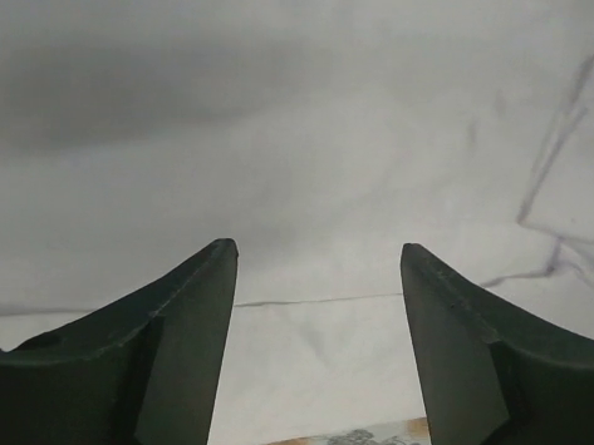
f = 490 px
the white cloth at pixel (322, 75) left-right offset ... Right: 0.1 centimeters.
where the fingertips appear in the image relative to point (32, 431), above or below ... Above.
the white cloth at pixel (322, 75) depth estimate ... 19.2 centimeters.
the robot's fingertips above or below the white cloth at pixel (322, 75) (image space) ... Below.
